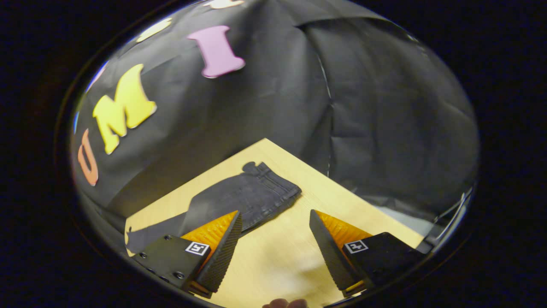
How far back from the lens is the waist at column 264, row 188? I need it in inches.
Close to 13.5 in.

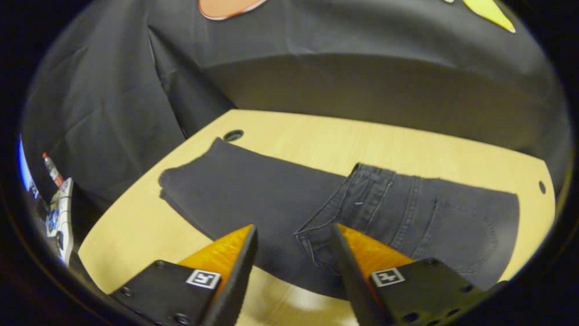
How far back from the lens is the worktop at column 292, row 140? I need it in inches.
Close to 15.7 in.

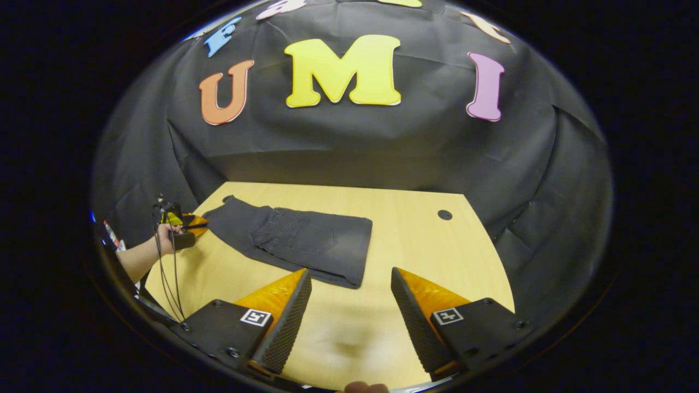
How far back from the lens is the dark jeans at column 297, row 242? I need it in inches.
Close to 16.8 in.

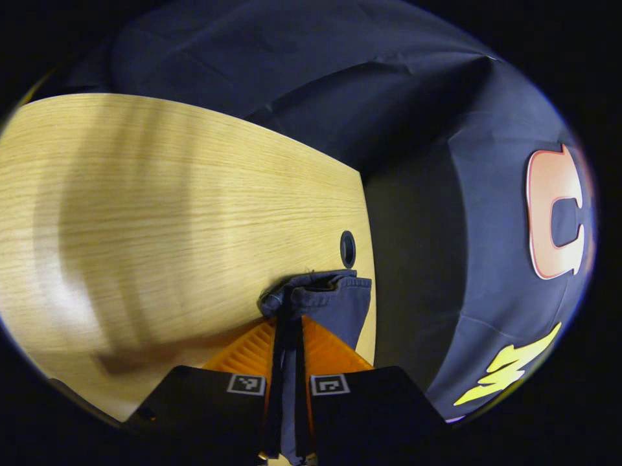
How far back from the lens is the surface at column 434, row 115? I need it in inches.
Close to 11.3 in.

